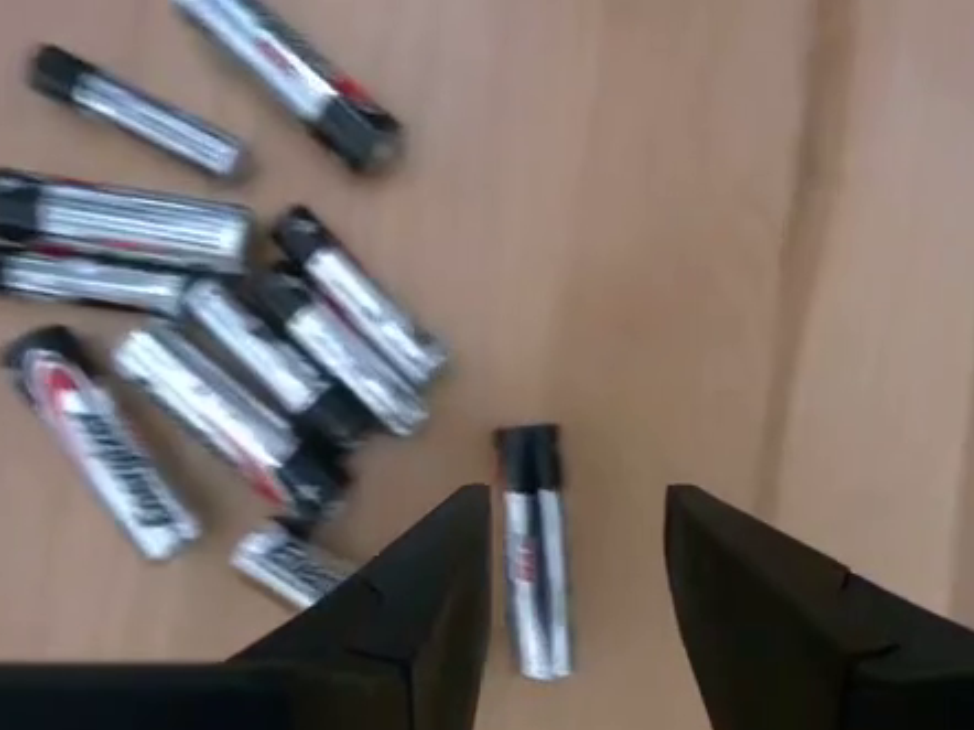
With a barrier placed midway between the slim battery at (67, 215) and the silver battery at (278, 561), which side of it in the image, left or right, would the arm reach to grab the slim battery at (67, 215)?
(A) left
(B) right
-> A
To keep a napkin apart from the slim battery at (67, 215), which side of the photo, right or left, should it be placed on?
(A) right
(B) left
-> A
If your eyes travel up the frame, which of the slim battery at (67, 215) or the silver battery at (278, 561) is the final one they meet?
(A) the silver battery
(B) the slim battery
-> B
